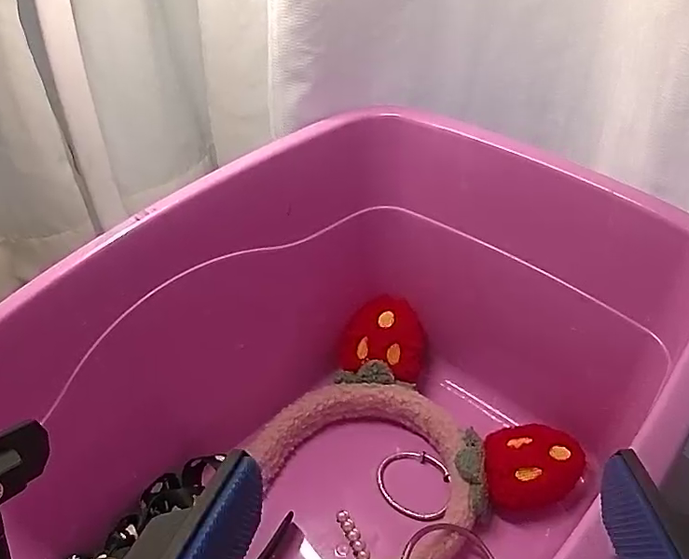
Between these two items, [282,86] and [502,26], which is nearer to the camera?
[502,26]

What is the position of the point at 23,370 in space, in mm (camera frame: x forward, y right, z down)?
(250, -160, 40)

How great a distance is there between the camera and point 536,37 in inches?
11.79

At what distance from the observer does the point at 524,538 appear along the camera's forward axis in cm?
30.9

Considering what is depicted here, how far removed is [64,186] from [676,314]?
49.8cm

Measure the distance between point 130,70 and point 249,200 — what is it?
25.6 centimetres

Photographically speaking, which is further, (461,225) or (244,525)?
(461,225)

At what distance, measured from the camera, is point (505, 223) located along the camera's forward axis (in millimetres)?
317

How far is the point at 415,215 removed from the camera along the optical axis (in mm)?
364

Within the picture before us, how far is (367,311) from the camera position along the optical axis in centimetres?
40.6

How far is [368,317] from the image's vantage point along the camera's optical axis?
0.403 meters

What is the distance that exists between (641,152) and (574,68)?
2.84 inches

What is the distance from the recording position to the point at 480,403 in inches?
15.27

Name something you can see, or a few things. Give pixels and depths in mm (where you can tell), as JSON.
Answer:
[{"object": "silver hoop", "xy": [416, 484]}, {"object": "pink plastic tub", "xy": [206, 269], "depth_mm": 313}]

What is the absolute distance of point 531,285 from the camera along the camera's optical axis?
1.054ft

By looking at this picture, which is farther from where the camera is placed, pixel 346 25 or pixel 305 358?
pixel 305 358

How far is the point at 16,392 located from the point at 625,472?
0.874 feet

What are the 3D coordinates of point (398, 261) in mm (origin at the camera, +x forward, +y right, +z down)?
(390, 37, -12)
